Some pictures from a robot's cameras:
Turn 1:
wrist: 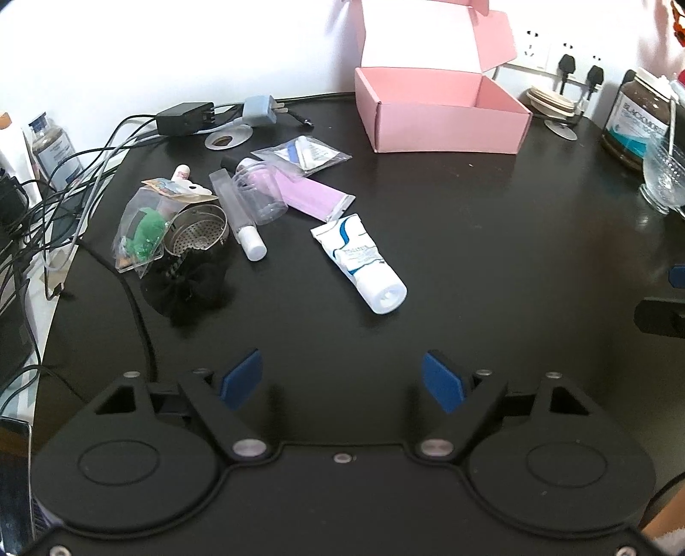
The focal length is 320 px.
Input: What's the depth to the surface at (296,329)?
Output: Approx. 0.194 m.
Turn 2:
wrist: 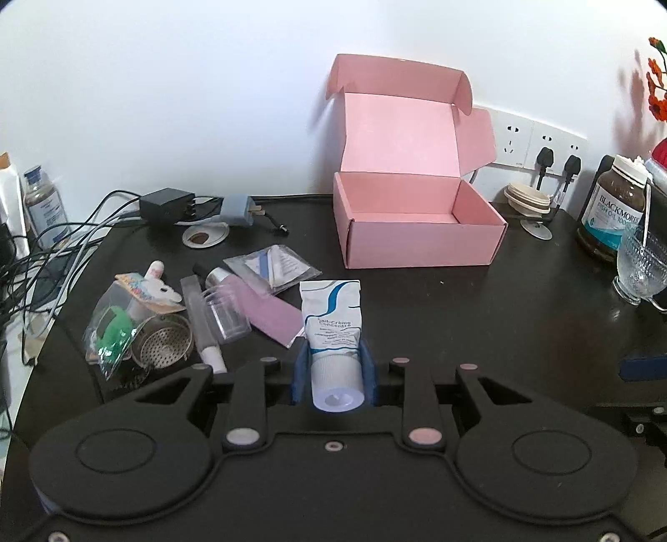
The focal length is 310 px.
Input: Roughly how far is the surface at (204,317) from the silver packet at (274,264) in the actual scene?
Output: Approx. 0.090 m.
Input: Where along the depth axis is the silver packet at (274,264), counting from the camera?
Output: Approx. 0.297 m.
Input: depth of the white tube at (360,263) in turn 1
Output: Approx. 0.201 m.
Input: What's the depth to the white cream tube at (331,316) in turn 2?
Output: Approx. 0.157 m.
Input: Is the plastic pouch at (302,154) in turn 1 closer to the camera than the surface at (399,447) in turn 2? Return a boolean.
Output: False
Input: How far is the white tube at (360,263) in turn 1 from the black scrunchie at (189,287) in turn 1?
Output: Approx. 0.113 m.
